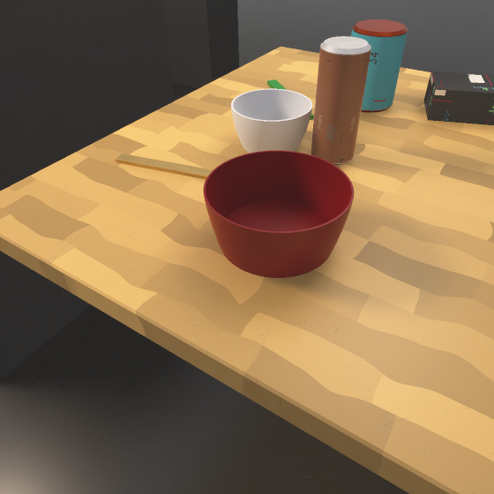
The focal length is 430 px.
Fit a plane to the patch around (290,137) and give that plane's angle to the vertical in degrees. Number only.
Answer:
14
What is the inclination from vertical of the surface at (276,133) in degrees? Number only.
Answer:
10
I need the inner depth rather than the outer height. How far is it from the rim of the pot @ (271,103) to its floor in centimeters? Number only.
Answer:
4.6
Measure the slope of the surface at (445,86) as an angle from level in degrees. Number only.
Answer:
2
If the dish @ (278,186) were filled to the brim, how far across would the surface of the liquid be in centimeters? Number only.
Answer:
12.9
